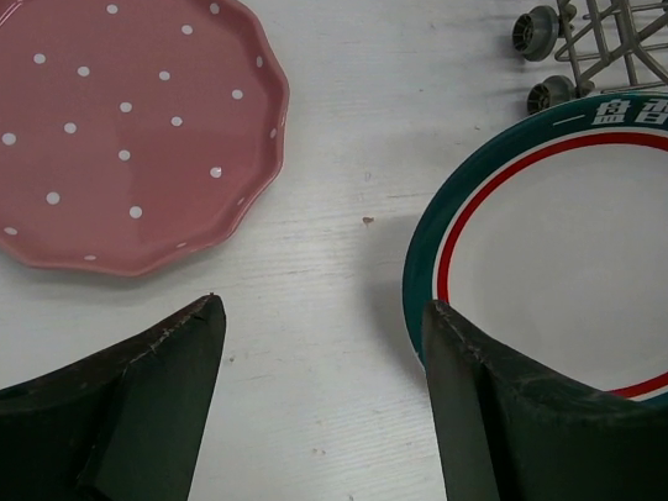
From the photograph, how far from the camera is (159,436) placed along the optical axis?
0.099 m

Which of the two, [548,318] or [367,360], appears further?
[367,360]

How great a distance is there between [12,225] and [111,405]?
0.220 m

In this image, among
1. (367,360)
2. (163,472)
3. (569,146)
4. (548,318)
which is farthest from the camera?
(367,360)

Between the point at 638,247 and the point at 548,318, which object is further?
the point at 548,318

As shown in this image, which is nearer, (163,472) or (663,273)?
(163,472)

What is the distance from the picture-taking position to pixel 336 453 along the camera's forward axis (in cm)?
27.7

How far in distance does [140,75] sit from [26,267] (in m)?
0.126

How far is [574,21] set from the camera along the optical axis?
347 mm

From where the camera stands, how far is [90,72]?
279 mm

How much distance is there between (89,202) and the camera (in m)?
0.266

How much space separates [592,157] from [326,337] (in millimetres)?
170

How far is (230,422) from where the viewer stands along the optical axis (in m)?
0.268

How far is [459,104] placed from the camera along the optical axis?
0.337 m

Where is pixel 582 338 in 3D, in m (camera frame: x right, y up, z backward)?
(0.136, -0.048, -0.263)

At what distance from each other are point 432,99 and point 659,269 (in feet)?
0.576

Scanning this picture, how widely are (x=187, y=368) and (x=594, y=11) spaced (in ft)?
1.002

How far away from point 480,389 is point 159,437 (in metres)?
0.065

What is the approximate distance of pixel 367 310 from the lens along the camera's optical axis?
29.6 centimetres

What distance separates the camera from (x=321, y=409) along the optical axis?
28.0 centimetres

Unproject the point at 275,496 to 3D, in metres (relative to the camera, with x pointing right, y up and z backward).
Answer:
(-0.032, -0.136, -0.266)

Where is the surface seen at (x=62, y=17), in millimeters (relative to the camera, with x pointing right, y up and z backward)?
(-158, 135, -281)

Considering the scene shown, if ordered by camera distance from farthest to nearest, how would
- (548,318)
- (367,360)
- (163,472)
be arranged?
(367,360) > (548,318) > (163,472)
